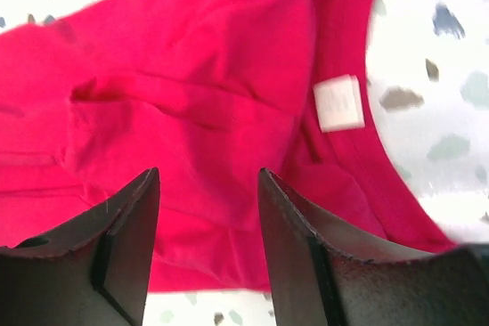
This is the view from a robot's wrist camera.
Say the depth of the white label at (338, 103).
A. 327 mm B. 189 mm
B
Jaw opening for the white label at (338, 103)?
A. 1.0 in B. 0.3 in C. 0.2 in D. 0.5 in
A
